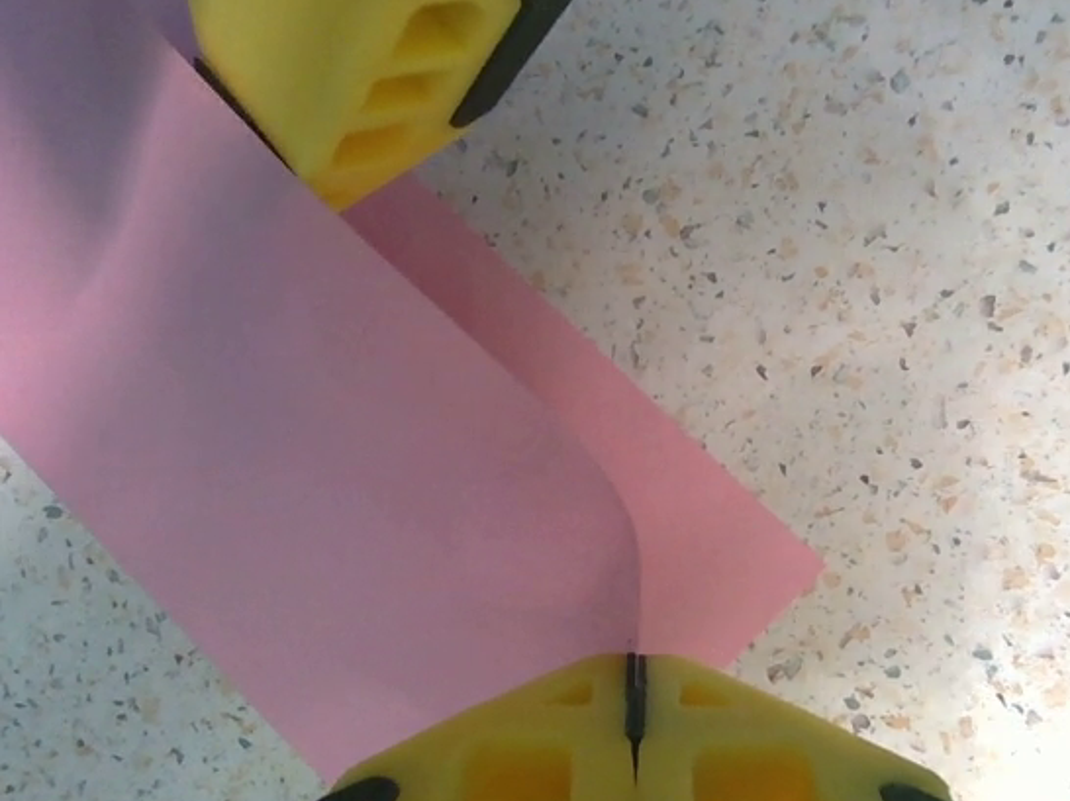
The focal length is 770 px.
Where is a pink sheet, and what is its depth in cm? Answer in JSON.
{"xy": [324, 472], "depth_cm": 12.6}
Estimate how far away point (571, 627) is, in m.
0.12
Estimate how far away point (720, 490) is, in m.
0.13
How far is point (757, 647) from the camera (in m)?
0.13
